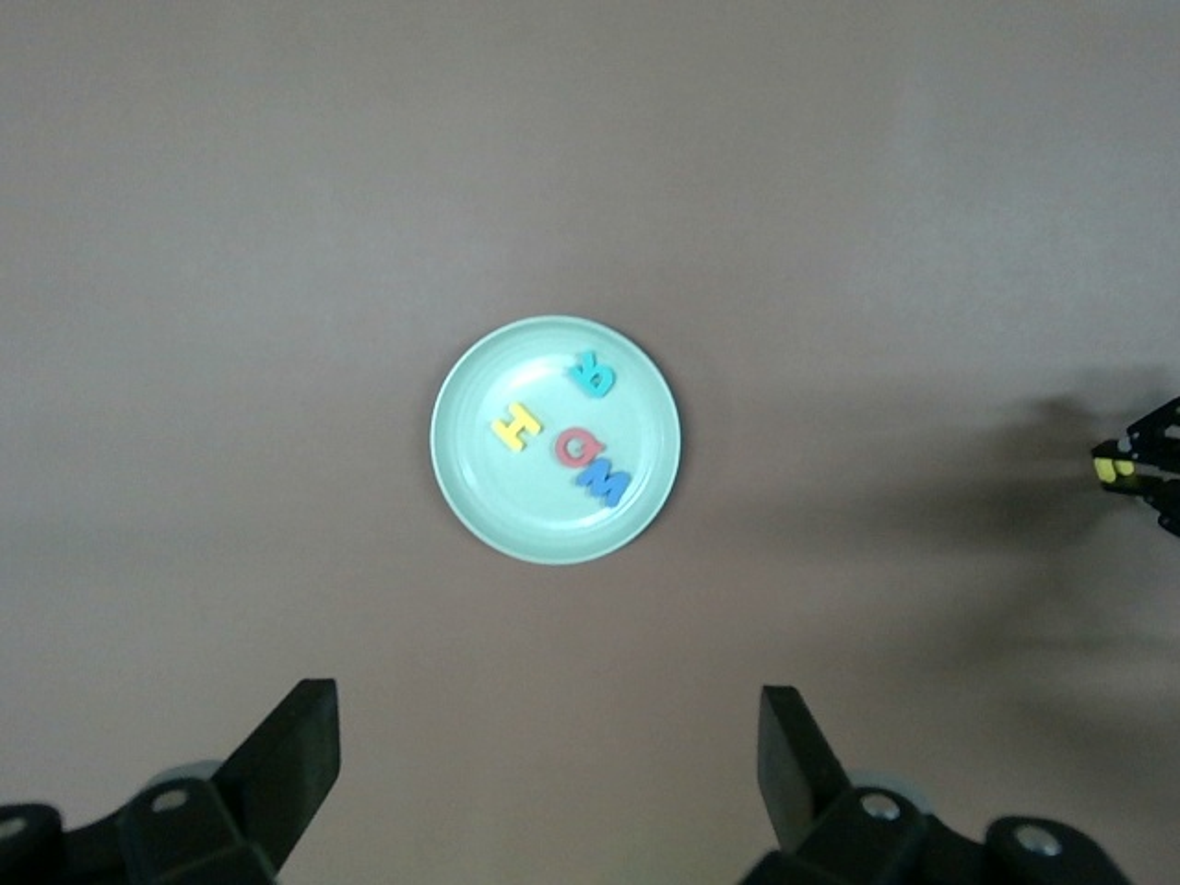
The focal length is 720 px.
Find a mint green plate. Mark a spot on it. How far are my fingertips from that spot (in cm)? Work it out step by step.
Where the fingertips would meet: pixel (551, 720), depth: about 16.4 cm
Mint green plate: pixel (478, 498), depth: about 59.3 cm
Ahead = object depth - fingertip depth = 59.3 - 16.4 = 42.9 cm
Right of the fingertips: about -8.7 cm
Down from the fingertips: about -2.2 cm
Distance = sqrt(ahead^2 + right^2 + down^2) = sqrt(42.9^2 + (-8.7)^2 + (-2.2)^2) = 43.8 cm
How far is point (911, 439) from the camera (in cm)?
58.8
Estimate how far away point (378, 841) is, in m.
0.659
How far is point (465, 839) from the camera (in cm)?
65.6
